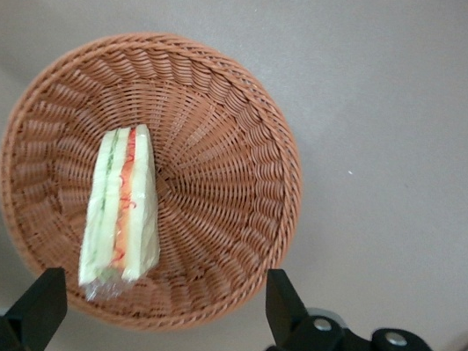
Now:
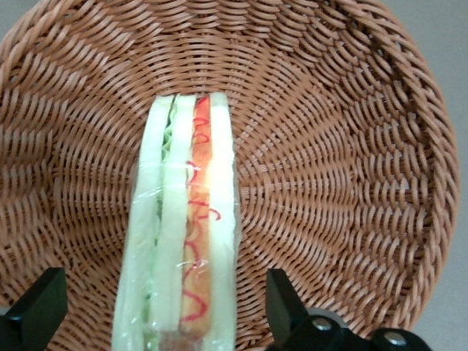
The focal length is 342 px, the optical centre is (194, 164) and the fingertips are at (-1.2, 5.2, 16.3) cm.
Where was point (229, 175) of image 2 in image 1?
[143, 180]
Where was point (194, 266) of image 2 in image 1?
[119, 234]
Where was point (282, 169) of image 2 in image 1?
[195, 165]
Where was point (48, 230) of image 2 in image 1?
[60, 221]
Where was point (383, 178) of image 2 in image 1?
[263, 162]
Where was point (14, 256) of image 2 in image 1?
[41, 238]
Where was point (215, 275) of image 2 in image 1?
[130, 238]
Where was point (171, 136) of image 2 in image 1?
[112, 159]
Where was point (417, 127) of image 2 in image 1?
[268, 130]
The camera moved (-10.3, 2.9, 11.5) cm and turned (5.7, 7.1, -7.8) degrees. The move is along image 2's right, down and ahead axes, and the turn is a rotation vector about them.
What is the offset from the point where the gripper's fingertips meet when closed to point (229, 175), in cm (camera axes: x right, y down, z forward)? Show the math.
Same point in image 1: (143, 180)
Lens distortion: small
With the camera's turn undone = (143, 180) rotated by (-5.7, -7.1, 7.8) degrees = (94, 205)
Shift in x = 94 − 229 = -135 px
Pixels from centre = 94 − 194 = -100 px
Depth = (focal length × move right − pixels from centre × move ahead) / shift = (342 × (-10.3) − (-100) × 11.5) / (-135) = (-3522.6 − (-1150)) / (-135) = -2372.6 / (-135) = 17.6 cm
Right of the camera = (x − centre x) × depth / focal length = (229 − 194) × 17.6 / 342 = 1.8 cm
Down from the camera = (y − centre y) × depth / focal length = (175 − 164) × 17.6 / 342 = 0.6 cm
From the fingertips = (right, down, depth) − fingertips = (1.8, 0.6, 17.6) − (-1.2, 5.2, 16.3) = (3.0, -4.6, 1.3) cm
Between the fingers? no
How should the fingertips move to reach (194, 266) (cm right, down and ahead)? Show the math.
Same point in image 1: (119, 234)
Lens distortion: small
With the camera's turn undone = (119, 234) rotated by (-5.7, -7.1, 7.8) degrees = (59, 259)
Shift in x = 59 − 194 = -135 px
Pixels from centre = 59 − 194 = -135 px
Depth = (focal length × move right − pixels from centre × move ahead) / shift = (342 × (-10.3) − (-135) × 11.5) / (-135) = (-3522.6 − (-1552.5)) / (-135) = -1970.1 / (-135) = 14.6 cm
Right of the camera = (x − centre x) × depth / focal length = (194 − 194) × 14.6 / 342 = 0.0 cm
Down from the camera = (y − centre y) × depth / focal length = (266 − 164) × 14.6 / 342 = 4.4 cm
From the fingertips = (right, down, depth) − fingertips = (0.0, 4.4, 14.6) − (-1.2, 5.2, 16.3) = (1.2, -0.8, -1.7) cm
Between the fingers? maybe
